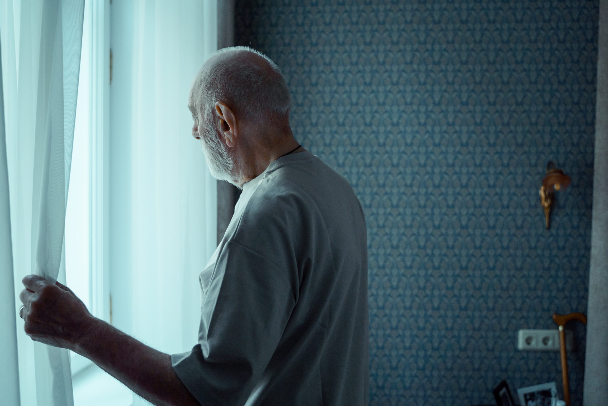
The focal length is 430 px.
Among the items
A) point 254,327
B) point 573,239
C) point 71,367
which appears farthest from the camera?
point 573,239

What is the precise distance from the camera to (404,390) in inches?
88.2

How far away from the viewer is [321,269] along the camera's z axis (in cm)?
82

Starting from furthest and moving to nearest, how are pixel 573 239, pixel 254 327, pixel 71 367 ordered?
pixel 573 239
pixel 71 367
pixel 254 327

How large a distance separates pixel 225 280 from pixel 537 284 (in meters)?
1.99

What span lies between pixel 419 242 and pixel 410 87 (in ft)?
2.58

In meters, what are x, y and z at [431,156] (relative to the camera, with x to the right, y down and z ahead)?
(0.65, -0.23, 2.21)

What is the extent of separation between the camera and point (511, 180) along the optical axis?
2.20m

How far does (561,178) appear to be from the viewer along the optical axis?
80.8 inches

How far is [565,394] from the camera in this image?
82.4 inches

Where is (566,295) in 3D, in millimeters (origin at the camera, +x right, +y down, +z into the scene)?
(1321, 467, 2188)

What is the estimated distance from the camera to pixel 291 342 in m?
0.82

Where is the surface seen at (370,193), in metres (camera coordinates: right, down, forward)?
(0.34, -0.05, 2.25)

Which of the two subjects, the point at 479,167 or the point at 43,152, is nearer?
the point at 43,152

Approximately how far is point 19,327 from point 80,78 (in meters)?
0.93

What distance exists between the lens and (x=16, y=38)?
2.58ft

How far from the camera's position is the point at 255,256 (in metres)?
0.72

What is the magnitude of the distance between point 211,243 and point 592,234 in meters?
1.77

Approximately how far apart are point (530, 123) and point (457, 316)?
104cm

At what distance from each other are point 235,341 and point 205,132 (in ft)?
1.58

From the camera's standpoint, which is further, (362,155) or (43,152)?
(362,155)

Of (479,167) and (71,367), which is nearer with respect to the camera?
(71,367)

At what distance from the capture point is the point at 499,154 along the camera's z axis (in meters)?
2.20
